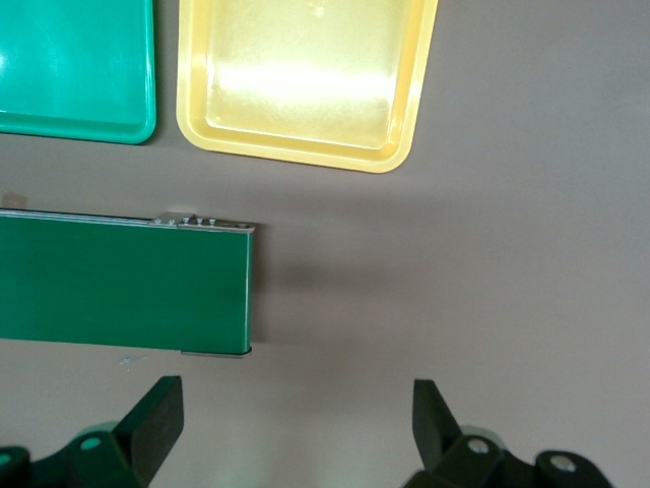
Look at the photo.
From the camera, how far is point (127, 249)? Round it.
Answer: Approximately 43 cm.
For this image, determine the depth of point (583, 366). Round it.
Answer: It's 56 cm away.
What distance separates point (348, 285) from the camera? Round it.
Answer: That's 52 cm.
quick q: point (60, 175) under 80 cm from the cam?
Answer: yep
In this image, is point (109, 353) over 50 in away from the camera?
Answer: nope
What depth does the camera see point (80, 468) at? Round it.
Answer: About 10 cm.
